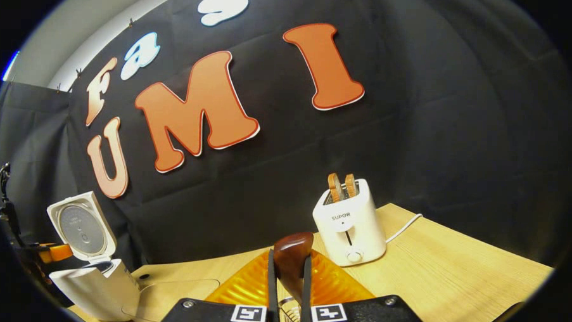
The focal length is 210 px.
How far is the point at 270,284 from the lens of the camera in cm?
9.0

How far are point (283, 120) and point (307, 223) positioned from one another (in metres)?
0.36

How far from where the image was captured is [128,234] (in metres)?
0.65

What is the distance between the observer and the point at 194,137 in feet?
1.83

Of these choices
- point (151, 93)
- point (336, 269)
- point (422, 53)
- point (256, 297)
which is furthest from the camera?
point (151, 93)

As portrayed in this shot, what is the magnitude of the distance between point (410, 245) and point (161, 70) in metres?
0.94

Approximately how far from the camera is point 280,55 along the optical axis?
52.4cm

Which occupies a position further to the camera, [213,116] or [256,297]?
[213,116]

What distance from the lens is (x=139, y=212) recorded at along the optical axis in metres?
0.60

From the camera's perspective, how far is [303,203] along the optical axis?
1.975ft

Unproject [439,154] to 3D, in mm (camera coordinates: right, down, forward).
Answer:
(486, -21, 510)

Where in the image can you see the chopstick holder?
[291, 321]

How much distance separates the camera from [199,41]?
53.0 cm

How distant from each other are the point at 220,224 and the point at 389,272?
1.700ft

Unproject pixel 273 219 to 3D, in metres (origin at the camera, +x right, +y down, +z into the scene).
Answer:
(-0.038, 0.208, 0.610)

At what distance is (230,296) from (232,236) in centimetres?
60.3

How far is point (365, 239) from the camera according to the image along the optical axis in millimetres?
356

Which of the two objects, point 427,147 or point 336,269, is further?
point 427,147
